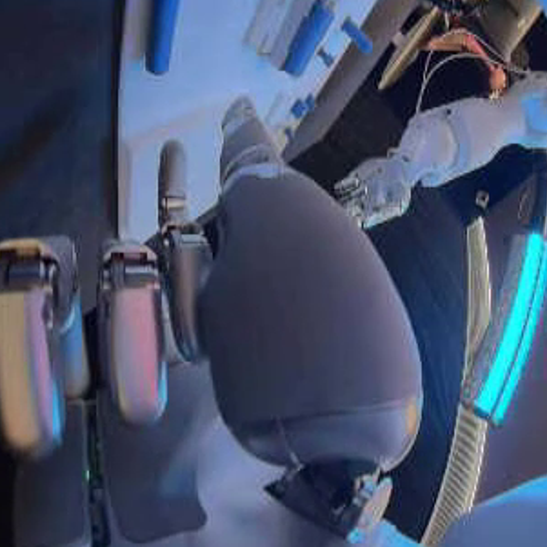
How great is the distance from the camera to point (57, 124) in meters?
0.088

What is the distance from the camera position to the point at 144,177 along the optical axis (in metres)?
0.192

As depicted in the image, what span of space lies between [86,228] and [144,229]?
9.2cm

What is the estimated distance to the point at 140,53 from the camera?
98 millimetres

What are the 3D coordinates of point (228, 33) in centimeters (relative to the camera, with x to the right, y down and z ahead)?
(-2.7, -13.7, 13.7)

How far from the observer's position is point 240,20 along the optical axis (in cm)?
13.6

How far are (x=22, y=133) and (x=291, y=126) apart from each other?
1.312 ft

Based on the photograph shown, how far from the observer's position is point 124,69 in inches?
3.82

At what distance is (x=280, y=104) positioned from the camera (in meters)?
0.304

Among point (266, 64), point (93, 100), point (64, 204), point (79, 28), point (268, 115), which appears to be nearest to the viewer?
point (79, 28)

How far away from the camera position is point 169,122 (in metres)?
0.165

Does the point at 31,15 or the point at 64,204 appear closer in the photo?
the point at 31,15

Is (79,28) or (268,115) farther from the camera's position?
(268,115)

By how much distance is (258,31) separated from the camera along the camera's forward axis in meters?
0.152

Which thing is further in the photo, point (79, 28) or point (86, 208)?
point (86, 208)

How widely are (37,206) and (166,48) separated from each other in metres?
0.125

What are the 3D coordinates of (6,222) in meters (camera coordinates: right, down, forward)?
(-0.173, -0.017, 0.095)

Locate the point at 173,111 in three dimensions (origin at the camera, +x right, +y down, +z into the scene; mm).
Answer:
(-75, -99, 159)

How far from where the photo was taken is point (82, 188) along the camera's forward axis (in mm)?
139

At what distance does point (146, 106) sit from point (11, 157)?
92mm

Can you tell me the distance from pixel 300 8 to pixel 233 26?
60 mm

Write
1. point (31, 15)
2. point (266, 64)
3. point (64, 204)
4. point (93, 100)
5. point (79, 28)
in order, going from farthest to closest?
1. point (266, 64)
2. point (64, 204)
3. point (93, 100)
4. point (79, 28)
5. point (31, 15)

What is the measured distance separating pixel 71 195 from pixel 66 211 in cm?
1.5
